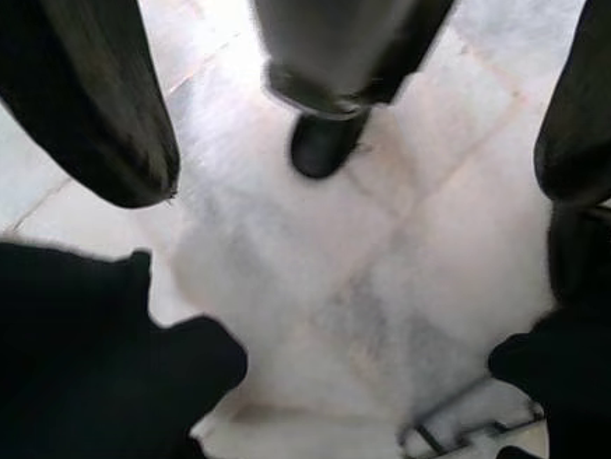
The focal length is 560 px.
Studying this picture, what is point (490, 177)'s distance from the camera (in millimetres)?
602

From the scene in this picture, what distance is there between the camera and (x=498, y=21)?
23.75 inches

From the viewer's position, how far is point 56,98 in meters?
0.068

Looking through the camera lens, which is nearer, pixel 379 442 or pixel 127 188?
pixel 127 188

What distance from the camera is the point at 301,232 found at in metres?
0.601

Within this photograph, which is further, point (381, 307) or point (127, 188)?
point (381, 307)

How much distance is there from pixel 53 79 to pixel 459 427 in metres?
0.605

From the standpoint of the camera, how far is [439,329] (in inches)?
23.45

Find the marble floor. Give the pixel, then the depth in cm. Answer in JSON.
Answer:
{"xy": [364, 291], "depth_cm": 59.9}

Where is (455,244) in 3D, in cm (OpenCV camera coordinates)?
(16.6, 1.7, 60.0)

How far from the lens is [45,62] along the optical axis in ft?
0.210

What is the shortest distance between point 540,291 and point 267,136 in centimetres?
34.7

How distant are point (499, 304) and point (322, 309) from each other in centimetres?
19.7

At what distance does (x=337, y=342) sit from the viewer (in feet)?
1.955

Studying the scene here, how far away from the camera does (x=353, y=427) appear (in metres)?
0.590

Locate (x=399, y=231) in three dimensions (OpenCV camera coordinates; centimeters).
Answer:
(10.3, 0.3, 60.1)

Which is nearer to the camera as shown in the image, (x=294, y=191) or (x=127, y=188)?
(x=127, y=188)

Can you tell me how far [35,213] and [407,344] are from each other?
420 mm
